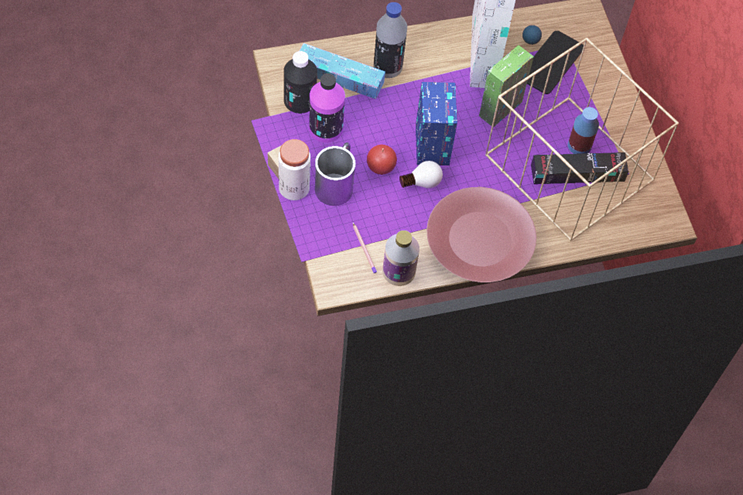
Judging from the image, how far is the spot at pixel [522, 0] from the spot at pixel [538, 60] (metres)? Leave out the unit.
1.21

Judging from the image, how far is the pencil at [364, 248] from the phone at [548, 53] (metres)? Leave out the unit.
0.62

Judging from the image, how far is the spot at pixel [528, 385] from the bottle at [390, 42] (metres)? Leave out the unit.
0.75

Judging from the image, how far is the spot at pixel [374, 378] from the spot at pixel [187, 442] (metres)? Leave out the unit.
1.11

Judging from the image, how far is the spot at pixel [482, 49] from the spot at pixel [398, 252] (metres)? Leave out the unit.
0.49

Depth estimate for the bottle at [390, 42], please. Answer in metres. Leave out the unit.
2.80

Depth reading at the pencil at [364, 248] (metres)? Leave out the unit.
2.69

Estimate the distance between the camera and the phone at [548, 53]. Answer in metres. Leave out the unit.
2.95

